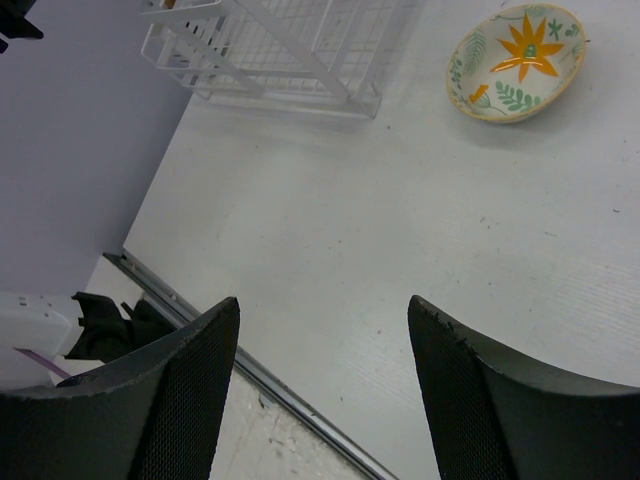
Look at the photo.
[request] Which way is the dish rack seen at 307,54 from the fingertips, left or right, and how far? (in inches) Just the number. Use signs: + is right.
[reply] -0.8
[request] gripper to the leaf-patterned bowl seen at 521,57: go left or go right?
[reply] right
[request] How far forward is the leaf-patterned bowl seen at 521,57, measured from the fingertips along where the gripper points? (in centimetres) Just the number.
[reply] 32.5
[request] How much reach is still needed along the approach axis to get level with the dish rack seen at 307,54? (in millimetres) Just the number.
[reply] 321
